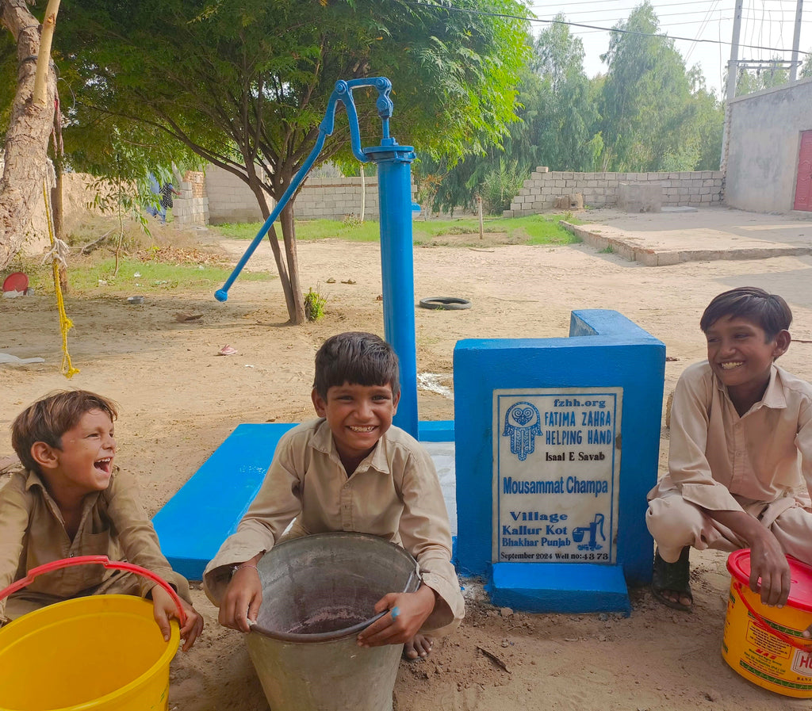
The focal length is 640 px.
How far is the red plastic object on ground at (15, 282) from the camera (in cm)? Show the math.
Opposite edges: (3, 282), (28, 282)
Actual size ≈ 23.0 cm
Apparent size = 28 − 3 = 25 px
Depth = focal length × actual size / apparent size = 640 × 23.0 / 25 = 588.8 cm
